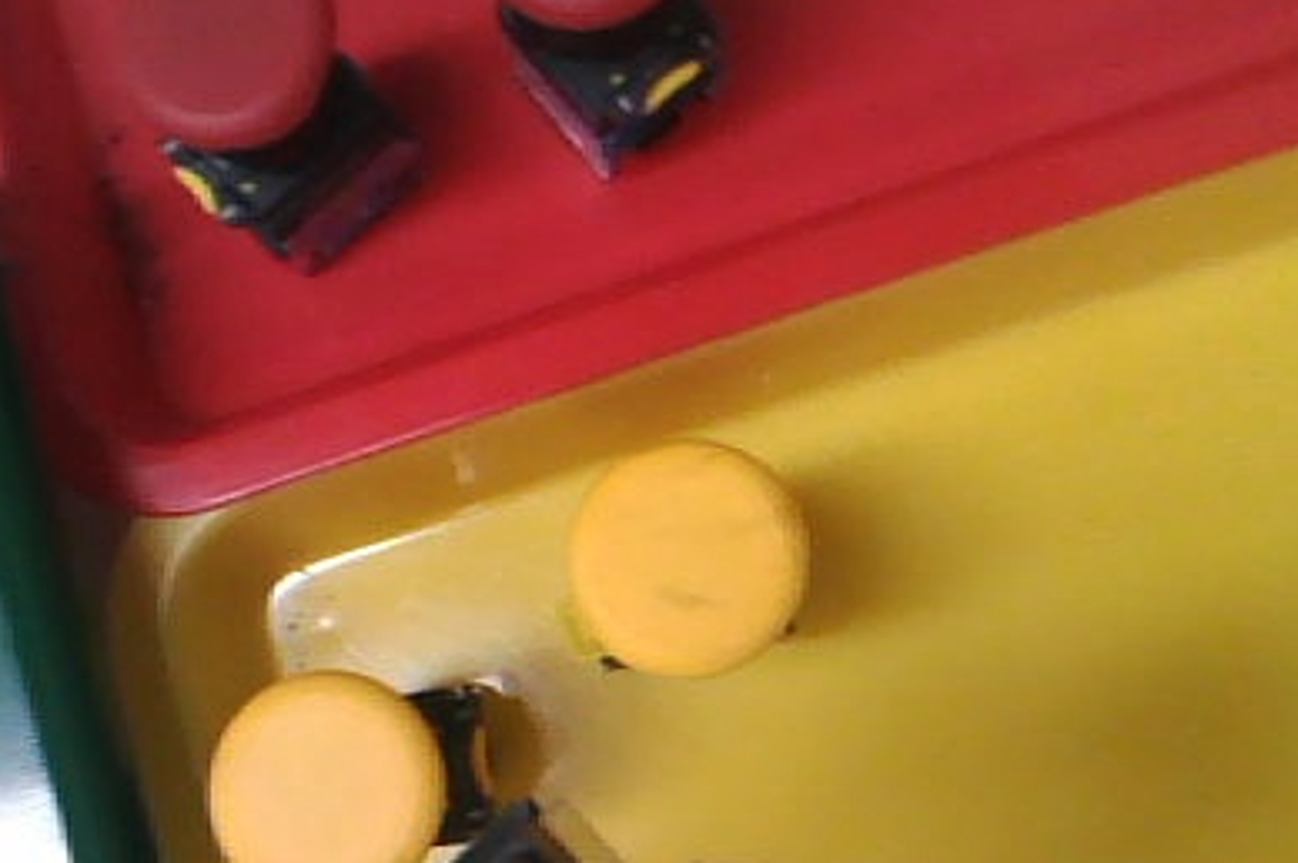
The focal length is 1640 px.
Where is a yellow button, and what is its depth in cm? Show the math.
Location: (690, 533)
Opposite edges: (570, 558), (807, 558)
Size in the image = 807 − 570 = 237 px
Real size ≈ 3.6 cm
Distance from the camera = focal length × real size ÷ size in the image = 1640 × 3.6 ÷ 237 = 24.9 cm
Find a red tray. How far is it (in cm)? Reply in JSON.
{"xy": [1008, 15], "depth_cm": 32.9}
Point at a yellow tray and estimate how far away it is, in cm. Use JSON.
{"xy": [1129, 747], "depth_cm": 31.4}
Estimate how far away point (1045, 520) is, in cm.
32.0
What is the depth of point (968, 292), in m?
0.315
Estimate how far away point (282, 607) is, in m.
0.338
